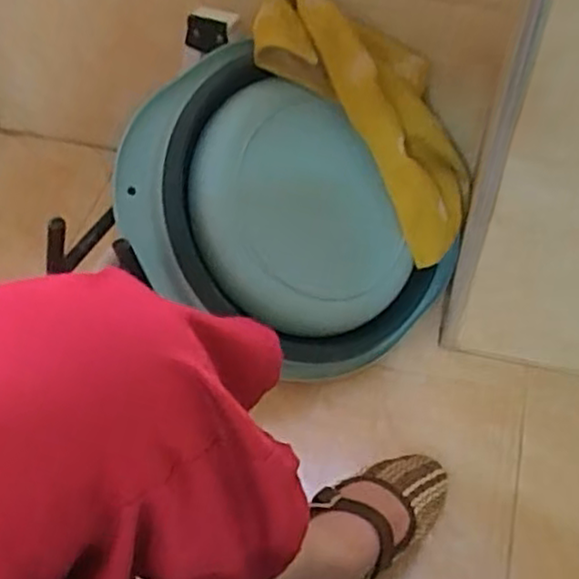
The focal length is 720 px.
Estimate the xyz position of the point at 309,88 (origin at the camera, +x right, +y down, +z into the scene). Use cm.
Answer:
(2.0, -21.0, 75.8)

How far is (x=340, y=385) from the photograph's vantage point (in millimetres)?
804

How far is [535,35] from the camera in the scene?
578 millimetres

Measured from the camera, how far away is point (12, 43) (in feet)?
3.196

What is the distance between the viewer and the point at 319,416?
0.776m

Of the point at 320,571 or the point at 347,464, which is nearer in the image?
the point at 320,571

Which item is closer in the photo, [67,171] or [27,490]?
[27,490]

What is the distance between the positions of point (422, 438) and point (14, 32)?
29.30 inches

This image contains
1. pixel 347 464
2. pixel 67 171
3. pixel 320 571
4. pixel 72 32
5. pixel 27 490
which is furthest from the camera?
pixel 67 171

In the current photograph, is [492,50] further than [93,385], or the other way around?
[492,50]

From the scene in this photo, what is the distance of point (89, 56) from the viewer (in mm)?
968

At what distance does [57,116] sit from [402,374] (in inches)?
24.63

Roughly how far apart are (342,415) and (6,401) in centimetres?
53.8

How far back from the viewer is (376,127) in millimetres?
756

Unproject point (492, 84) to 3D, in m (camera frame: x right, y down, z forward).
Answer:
(0.217, -0.220, 0.785)

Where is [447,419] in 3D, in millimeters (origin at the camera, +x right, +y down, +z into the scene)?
(171, 141, 777)

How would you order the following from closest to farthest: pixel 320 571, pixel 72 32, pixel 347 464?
pixel 320 571
pixel 347 464
pixel 72 32

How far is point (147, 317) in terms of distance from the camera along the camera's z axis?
0.288 metres

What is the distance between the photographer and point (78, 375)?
280mm

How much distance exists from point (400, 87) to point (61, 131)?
54.1cm

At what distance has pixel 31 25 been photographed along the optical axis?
3.130ft

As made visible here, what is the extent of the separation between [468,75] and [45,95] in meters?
0.592
